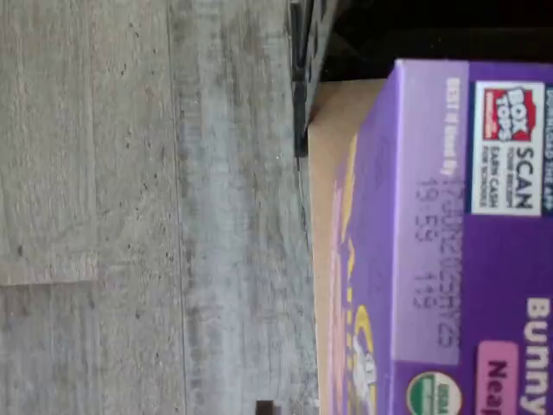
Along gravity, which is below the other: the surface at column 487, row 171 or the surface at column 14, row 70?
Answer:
The surface at column 14, row 70 is lower.
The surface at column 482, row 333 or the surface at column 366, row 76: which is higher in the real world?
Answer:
The surface at column 482, row 333 is higher.
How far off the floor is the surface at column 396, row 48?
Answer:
Its height is 13.0 centimetres.
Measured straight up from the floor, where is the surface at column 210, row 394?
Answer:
Its height is 0.0 centimetres.
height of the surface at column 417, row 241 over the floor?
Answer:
It's 26.6 centimetres up.
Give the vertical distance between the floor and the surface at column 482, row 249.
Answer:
It's 27.0 centimetres up.
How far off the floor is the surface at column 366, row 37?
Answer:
Its height is 13.4 centimetres.
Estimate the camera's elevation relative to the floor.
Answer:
The camera is at 37.0 centimetres.
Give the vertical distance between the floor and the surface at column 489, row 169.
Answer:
It's 27.1 centimetres up.
